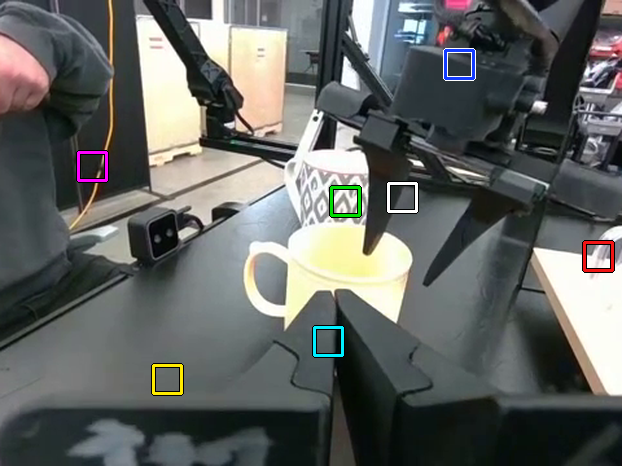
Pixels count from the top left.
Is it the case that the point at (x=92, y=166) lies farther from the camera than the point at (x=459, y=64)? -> Yes
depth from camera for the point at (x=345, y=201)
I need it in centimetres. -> 42.2 centimeters
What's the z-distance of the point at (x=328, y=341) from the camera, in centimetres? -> 7.5 centimeters
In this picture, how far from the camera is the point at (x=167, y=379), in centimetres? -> 28.9 centimeters
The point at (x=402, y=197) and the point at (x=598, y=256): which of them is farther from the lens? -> The point at (x=402, y=197)
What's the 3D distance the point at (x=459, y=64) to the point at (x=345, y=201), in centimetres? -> 23.6 centimeters
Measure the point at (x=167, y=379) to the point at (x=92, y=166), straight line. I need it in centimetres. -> 285.7 centimeters
